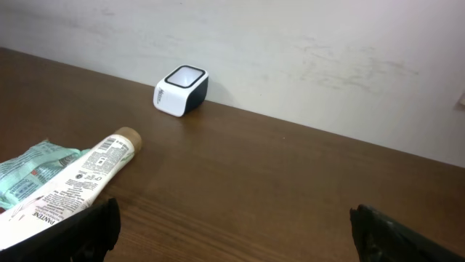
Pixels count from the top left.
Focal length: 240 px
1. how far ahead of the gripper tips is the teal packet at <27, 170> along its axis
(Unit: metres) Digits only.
0.153
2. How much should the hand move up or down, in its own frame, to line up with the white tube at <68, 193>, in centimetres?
down by 10.5
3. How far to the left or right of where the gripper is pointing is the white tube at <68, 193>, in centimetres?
left by 18.5
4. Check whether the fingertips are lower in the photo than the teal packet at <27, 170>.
yes
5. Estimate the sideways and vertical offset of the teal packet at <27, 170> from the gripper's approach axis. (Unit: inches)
left by 9.3; down by 3.3
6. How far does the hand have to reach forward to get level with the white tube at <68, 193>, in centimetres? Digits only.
13.8
